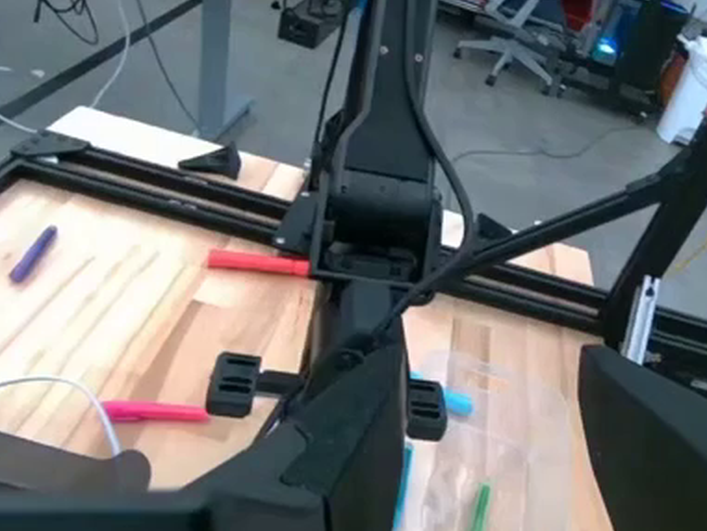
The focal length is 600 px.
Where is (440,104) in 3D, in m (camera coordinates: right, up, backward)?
(0.487, 0.881, -3.273)

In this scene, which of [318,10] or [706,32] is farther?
[706,32]

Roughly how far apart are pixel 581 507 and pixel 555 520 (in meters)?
0.034

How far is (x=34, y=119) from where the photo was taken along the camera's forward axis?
2.382m

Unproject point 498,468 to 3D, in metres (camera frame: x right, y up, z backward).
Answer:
(0.138, -0.193, -0.553)

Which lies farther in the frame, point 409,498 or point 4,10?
point 4,10

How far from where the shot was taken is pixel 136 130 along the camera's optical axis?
0.878 metres

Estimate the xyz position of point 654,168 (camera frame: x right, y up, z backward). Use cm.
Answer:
(173.6, 56.6, -325.8)

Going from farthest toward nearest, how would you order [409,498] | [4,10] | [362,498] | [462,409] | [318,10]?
[4,10] → [318,10] → [462,409] → [409,498] → [362,498]

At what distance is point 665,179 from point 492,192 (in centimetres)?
212.0

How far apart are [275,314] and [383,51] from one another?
34.7 centimetres

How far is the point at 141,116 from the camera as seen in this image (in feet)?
8.369

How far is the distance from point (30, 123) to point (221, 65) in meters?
0.713

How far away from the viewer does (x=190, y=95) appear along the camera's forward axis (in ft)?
8.928

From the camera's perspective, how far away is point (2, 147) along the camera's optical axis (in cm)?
222.8

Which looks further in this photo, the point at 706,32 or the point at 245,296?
the point at 706,32

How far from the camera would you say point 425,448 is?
55.9 cm

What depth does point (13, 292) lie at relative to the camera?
620 millimetres

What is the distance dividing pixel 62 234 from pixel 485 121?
2836 mm

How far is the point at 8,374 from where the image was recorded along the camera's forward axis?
550 mm

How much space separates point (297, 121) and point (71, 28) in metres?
1.144

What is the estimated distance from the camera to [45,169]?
29.60 inches

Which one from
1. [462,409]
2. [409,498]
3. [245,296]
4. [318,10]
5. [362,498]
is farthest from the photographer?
[318,10]
